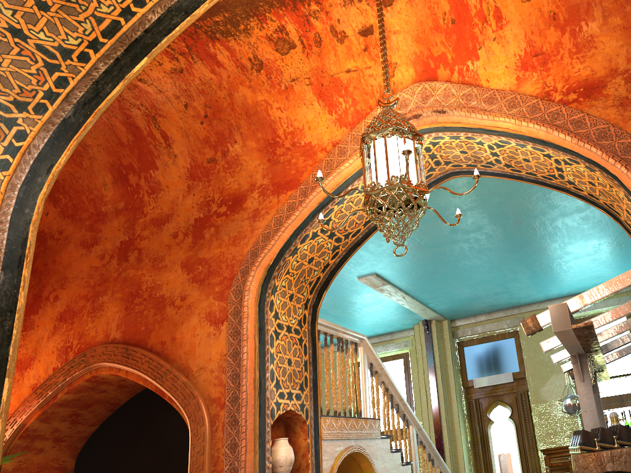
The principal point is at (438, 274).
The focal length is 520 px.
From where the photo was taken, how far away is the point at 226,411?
4.80 meters

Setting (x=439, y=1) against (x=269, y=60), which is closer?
(x=439, y=1)

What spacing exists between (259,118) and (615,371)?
8.95 metres

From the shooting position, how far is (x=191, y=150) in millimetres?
5590

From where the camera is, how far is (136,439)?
607cm

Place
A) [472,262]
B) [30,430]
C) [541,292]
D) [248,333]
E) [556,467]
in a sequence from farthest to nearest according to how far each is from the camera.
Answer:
[541,292]
[556,467]
[472,262]
[30,430]
[248,333]

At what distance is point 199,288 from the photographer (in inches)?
210

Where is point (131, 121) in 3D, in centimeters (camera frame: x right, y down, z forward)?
(-329, -161, 552)

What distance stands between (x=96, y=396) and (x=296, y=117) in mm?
3825

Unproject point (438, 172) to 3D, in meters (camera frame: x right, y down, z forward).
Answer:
(-0.06, -1.13, 5.86)

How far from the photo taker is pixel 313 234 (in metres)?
5.46

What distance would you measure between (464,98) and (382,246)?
3.41m

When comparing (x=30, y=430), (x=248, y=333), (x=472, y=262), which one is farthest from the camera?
(x=472, y=262)

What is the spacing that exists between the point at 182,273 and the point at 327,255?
149 cm

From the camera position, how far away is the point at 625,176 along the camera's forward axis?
4.15 metres

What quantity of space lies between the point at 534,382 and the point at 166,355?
8.16 m

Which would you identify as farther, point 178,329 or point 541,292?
point 541,292

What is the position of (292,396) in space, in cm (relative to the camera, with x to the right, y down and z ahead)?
(-150, 124, 533)

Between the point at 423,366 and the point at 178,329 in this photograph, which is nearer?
the point at 178,329

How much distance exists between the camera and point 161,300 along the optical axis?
5455 mm

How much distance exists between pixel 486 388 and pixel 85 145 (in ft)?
29.8

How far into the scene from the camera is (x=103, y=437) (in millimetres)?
6227

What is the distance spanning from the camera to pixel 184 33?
4696 millimetres
